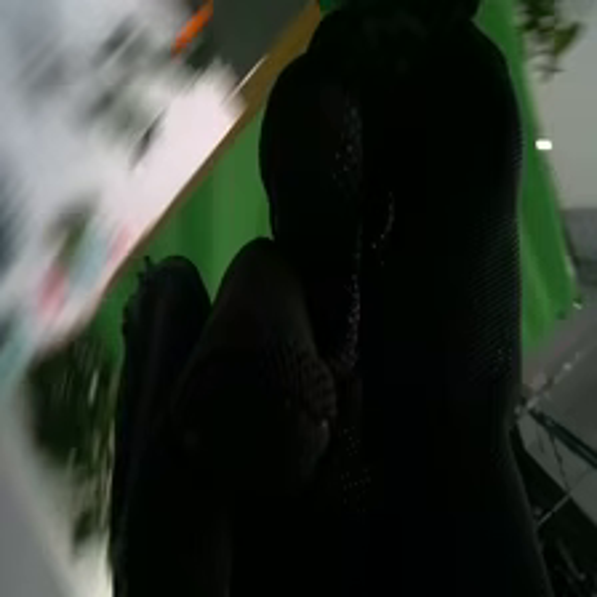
Between the spot at pixel (534,163) and the spot at pixel (30,406), which is at greater depth?
=> the spot at pixel (30,406)
Range to the spot at pixel (214,51)? A rough figure will do.
=> 25 centimeters
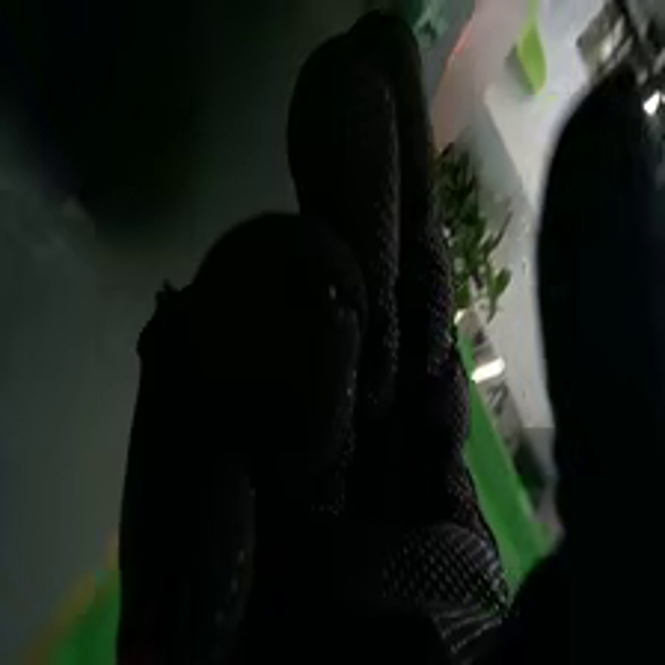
Between the spot at pixel (523,550) and the spot at pixel (449,194), which is at greater depth?
=> the spot at pixel (449,194)
Range to the spot at pixel (518,541)? A rough figure will do.
=> 138 centimeters
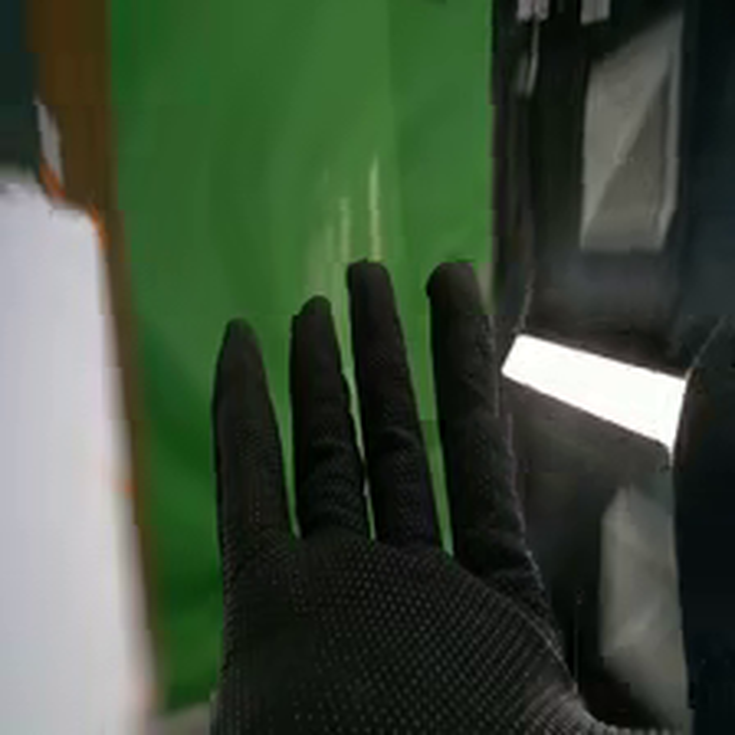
Between the spot at pixel (8,270) and the spot at pixel (47,96), which is at greater depth?
=> the spot at pixel (47,96)
Range to the spot at pixel (83,47)? A rough figure will do.
=> 38 centimeters
